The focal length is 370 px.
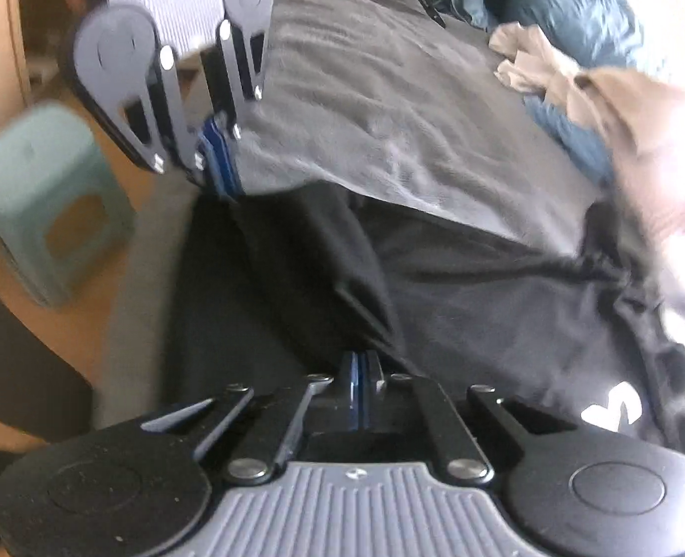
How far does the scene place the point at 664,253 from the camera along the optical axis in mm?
341

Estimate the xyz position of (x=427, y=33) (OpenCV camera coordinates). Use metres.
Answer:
(0.147, -0.439, 0.546)

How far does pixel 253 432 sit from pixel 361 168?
26.0 centimetres

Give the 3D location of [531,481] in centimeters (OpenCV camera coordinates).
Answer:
(3.1, 3.4, 4.9)

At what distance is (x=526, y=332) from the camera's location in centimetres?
24.5

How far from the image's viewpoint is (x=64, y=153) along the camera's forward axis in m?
0.60

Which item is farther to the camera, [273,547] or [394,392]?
[394,392]

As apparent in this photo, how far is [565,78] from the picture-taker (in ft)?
1.58

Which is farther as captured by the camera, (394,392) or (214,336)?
(214,336)

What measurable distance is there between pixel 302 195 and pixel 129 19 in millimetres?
156

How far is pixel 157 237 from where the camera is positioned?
8.84 inches

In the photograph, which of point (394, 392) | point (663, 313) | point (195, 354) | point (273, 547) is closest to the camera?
point (273, 547)

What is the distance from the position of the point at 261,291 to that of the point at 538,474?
18.2cm

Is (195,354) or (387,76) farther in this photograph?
(387,76)

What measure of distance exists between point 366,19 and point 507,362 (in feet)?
1.83

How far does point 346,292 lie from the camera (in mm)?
214

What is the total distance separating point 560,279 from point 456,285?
120mm

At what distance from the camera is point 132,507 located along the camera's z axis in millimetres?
43

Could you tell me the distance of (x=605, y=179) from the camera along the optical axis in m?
0.40

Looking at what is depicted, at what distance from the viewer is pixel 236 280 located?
0.698ft

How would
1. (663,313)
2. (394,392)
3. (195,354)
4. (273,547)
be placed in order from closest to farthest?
(273,547)
(394,392)
(195,354)
(663,313)

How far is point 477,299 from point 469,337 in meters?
0.03

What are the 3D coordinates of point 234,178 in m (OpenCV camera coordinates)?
(-0.073, -0.067, 0.236)
